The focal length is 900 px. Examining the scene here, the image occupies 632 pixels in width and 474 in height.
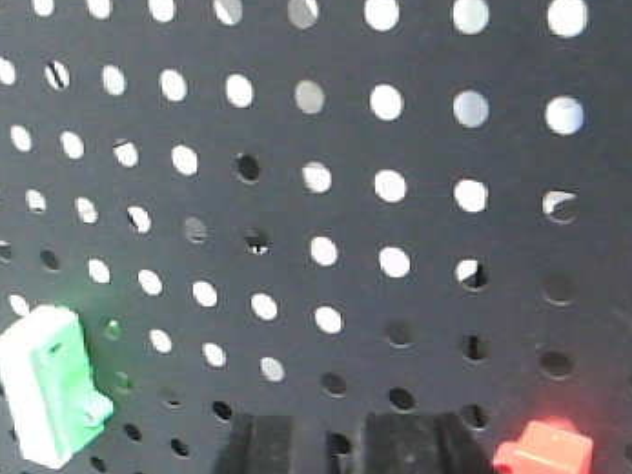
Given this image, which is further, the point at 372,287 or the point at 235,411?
the point at 235,411

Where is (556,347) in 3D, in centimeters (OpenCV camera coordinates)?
(4.6, 2.1, 17.1)

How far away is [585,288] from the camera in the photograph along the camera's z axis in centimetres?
16.3

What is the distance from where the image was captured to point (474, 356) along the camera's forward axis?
0.593 ft

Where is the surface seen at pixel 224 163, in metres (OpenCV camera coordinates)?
(-0.019, -0.016, 0.190)

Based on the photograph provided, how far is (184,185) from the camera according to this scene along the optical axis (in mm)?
198

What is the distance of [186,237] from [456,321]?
0.065m

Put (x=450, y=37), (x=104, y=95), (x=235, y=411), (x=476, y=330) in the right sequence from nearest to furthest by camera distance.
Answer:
(x=450, y=37)
(x=476, y=330)
(x=104, y=95)
(x=235, y=411)

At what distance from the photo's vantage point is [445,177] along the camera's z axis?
0.167m

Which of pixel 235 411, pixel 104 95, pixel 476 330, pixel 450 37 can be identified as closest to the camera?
pixel 450 37

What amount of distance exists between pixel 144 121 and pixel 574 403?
0.350 feet

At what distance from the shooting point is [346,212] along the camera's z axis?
0.593 ft

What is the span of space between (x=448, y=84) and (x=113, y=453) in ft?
0.485

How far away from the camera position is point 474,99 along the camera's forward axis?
157mm

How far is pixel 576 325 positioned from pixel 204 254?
0.084m

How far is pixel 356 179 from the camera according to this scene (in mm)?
176

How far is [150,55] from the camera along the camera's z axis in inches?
7.37

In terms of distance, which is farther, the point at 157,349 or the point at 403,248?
the point at 157,349

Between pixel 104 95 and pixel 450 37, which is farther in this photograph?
pixel 104 95

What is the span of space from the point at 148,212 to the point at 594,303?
0.332 feet

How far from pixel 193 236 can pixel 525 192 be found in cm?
7.9

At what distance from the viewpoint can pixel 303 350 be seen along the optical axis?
0.660 feet

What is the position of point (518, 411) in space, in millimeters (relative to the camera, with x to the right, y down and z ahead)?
(41, 35, 180)
